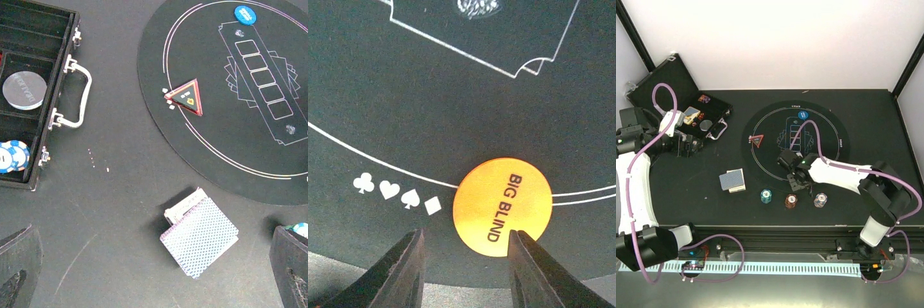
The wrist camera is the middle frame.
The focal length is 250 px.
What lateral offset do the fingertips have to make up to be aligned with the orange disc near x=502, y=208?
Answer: 1.7 centimetres right, roughly.
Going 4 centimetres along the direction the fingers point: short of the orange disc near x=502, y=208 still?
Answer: Nope.
